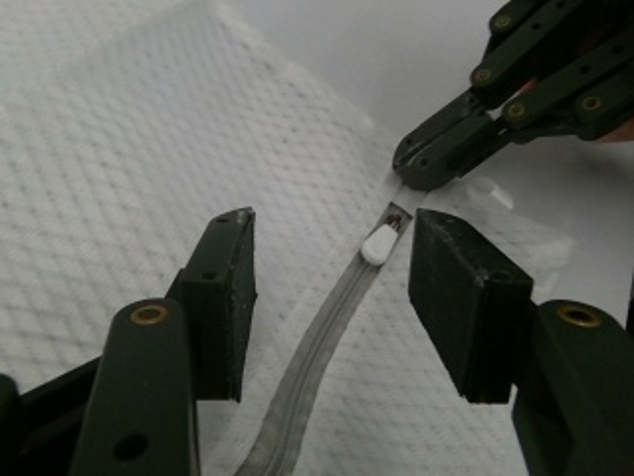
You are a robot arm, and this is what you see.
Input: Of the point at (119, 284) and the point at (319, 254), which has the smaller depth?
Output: point at (119, 284)
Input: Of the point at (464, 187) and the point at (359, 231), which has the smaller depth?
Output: point at (359, 231)
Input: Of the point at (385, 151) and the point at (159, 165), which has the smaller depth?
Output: point at (159, 165)
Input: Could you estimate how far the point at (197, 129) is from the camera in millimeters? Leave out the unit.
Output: 168
